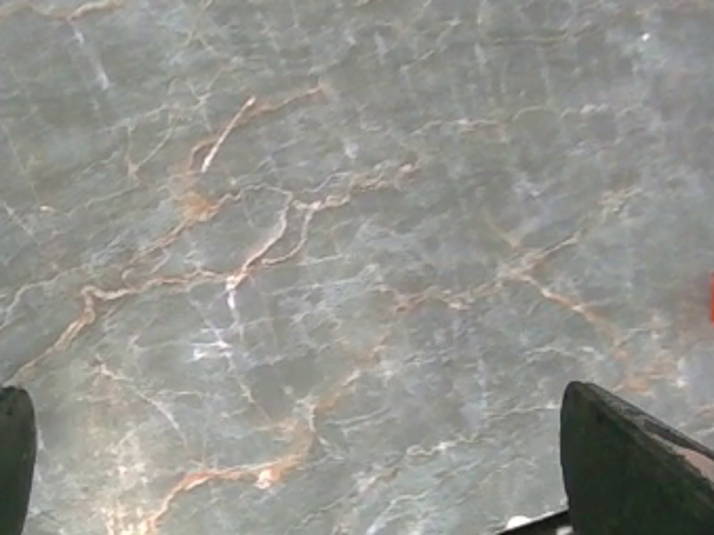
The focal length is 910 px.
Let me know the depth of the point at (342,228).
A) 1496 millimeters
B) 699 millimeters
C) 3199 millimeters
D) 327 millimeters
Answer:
D
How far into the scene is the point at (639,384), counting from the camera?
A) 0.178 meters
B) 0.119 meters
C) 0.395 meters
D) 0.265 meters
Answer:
C
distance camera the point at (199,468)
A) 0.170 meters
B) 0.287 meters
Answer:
B
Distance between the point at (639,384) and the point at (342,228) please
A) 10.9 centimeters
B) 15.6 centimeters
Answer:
B
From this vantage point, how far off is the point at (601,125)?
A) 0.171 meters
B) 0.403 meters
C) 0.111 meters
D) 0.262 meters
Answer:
B
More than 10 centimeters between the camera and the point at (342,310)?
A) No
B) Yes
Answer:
B
